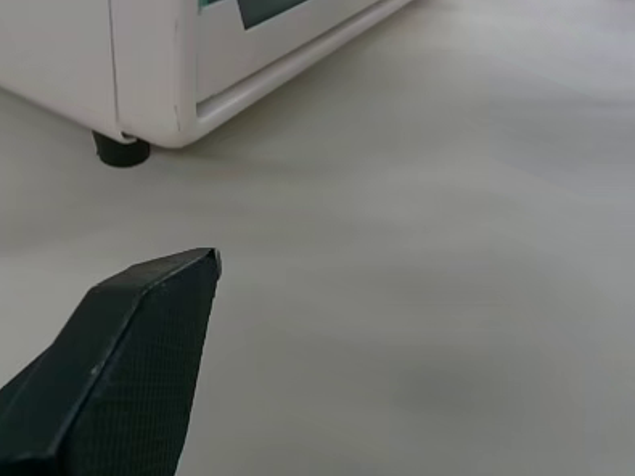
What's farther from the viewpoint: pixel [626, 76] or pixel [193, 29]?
pixel [626, 76]
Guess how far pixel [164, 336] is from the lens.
about 8.1 cm
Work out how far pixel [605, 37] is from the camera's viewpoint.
about 37.2 cm
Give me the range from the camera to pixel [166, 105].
about 19.1 cm
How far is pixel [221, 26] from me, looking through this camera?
about 19.4 cm
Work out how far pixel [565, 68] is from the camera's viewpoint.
about 33.1 cm
